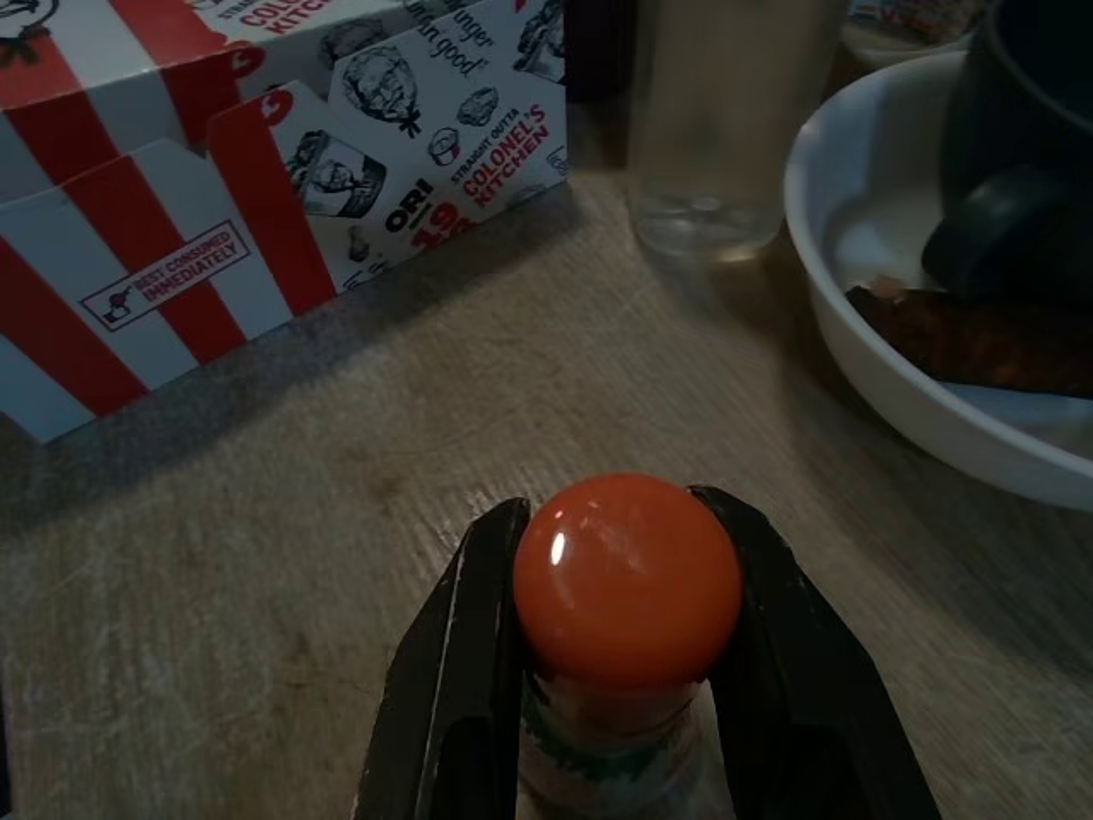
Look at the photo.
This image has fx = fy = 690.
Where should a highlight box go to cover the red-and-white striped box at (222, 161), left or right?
left

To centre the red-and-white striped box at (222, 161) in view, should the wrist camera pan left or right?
left

